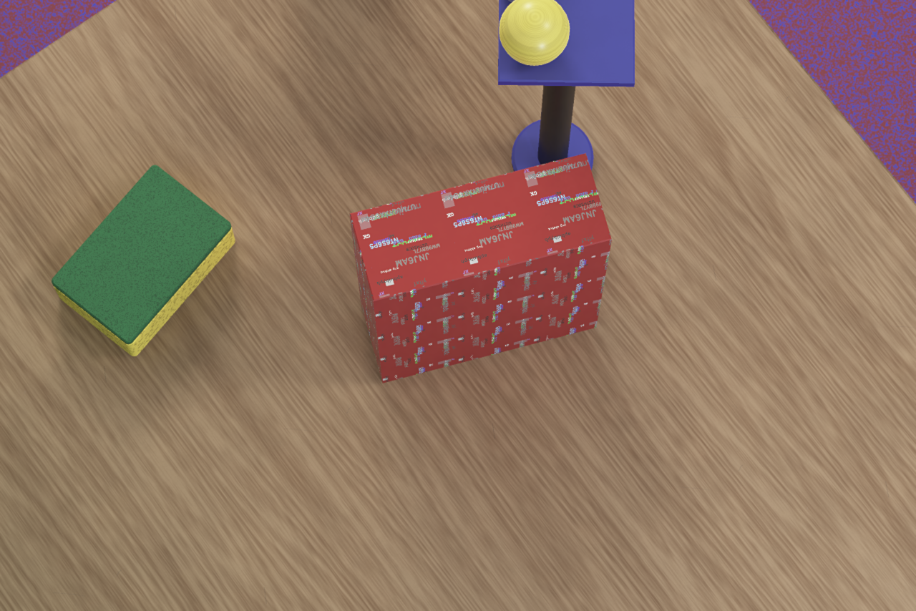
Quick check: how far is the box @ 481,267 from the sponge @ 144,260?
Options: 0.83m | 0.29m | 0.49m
0.29m
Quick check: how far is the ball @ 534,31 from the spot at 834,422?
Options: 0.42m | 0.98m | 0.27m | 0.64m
0.42m
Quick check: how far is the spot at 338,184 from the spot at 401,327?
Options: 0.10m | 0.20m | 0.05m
0.20m
